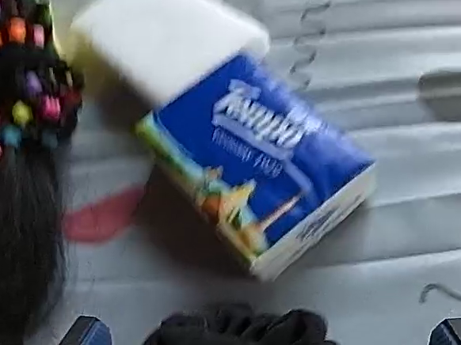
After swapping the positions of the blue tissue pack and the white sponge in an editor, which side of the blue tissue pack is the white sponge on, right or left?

right

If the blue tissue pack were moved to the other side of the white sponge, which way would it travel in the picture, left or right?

left

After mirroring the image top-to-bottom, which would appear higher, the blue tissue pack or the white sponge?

the blue tissue pack

